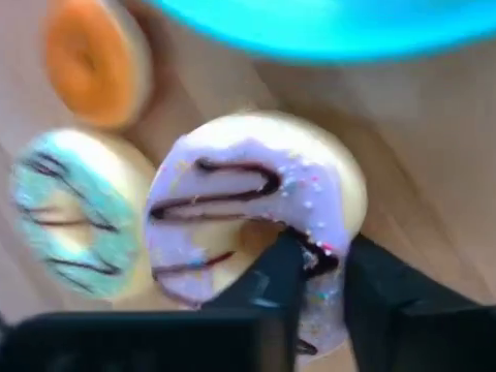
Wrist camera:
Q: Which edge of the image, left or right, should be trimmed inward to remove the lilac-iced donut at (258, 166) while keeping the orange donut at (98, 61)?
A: right
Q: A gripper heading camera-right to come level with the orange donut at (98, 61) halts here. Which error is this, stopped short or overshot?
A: overshot
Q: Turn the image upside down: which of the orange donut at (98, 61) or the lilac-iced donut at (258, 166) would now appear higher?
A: the lilac-iced donut
